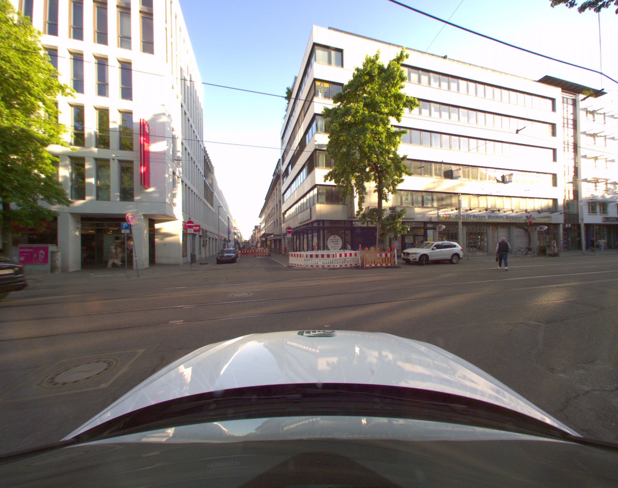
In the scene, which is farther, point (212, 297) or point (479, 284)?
point (479, 284)

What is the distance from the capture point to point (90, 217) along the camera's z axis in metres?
17.6

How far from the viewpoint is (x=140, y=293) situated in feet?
25.7

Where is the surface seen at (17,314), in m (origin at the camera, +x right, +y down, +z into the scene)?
(-7.24, 1.74, 5.67)

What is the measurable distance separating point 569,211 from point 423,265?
26032mm

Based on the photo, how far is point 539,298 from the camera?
611cm

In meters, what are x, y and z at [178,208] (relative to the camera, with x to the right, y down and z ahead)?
(-11.70, -2.96, 20.04)

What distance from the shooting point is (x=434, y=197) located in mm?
23933

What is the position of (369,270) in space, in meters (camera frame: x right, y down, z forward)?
(3.33, 1.63, 13.64)

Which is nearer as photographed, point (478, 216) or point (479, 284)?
point (479, 284)

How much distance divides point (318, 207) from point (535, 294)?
15.3 meters

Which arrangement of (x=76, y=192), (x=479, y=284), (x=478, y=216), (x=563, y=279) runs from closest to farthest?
(x=479, y=284) < (x=563, y=279) < (x=76, y=192) < (x=478, y=216)

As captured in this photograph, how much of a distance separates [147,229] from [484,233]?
107 feet

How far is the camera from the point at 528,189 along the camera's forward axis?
889 inches

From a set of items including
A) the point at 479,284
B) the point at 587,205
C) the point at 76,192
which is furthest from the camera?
the point at 587,205

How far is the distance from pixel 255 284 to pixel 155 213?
11.8 metres

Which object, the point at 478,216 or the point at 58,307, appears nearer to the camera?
the point at 58,307

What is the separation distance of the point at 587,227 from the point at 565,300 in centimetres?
4091

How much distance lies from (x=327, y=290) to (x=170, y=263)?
17.2 metres

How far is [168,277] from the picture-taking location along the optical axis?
41.4 feet

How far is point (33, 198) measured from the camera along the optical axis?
38.4ft

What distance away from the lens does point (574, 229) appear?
31.7 meters

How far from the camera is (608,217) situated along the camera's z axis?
3143 centimetres
